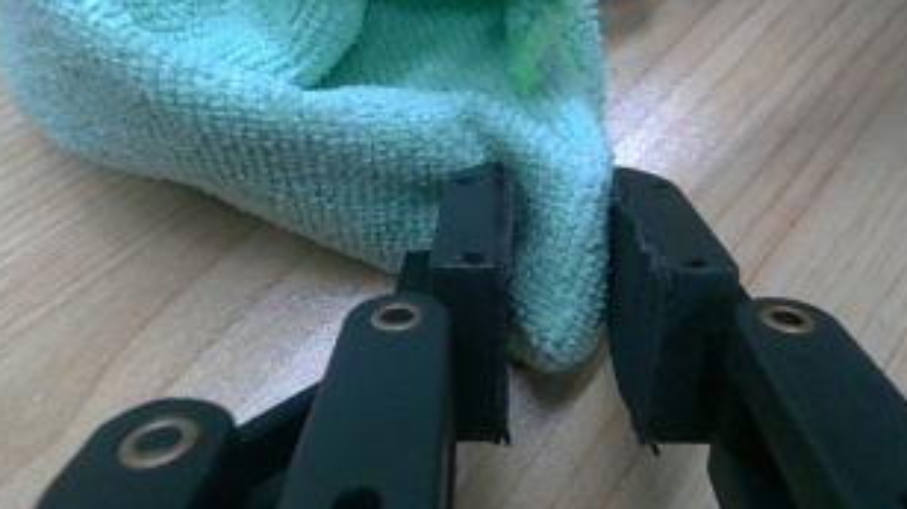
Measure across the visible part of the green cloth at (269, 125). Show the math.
Physical span ≈ 9.4 cm
Endpoints: (36, 125), (602, 125)
Span in pixels = 602 - 36 = 566 px
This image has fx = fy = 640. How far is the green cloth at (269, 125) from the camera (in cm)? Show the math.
Distance from the camera = focal length · physical span / span in pixels = 640 · 9.4 / 566 = 10.6 cm
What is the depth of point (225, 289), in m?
0.110
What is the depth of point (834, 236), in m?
0.123
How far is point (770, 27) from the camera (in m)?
0.148
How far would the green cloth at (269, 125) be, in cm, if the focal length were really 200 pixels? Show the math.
Distance from the camera = focal length · physical span / span in pixels = 200 · 9.4 / 566 = 3.3 cm
